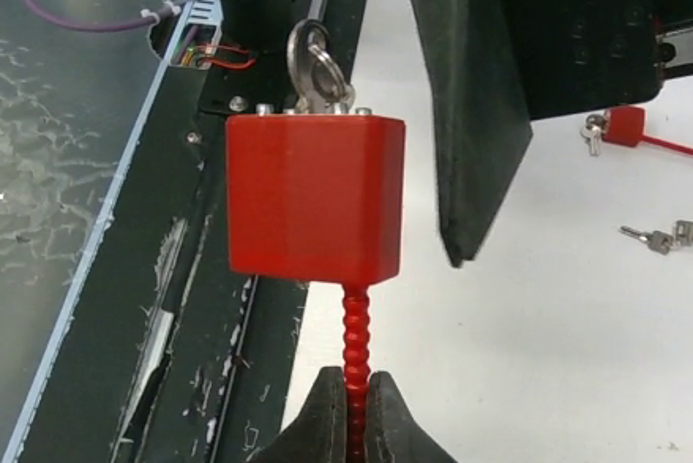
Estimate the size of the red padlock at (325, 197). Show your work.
Physical size ≈ 3.2 cm
Endpoints: (228, 197), (400, 197)
Apparent size = 400 − 228 = 172 px
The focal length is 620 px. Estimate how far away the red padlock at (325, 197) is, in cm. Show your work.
Distance = focal length × physical size ÷ apparent size = 620 × 3.2 ÷ 172 = 11.5 cm
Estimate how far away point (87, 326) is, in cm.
43.1
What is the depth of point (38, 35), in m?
0.56
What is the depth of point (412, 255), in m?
0.47
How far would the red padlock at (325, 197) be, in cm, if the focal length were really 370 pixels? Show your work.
Distance = focal length × physical size ÷ apparent size = 370 × 3.2 ÷ 172 = 6.9 cm
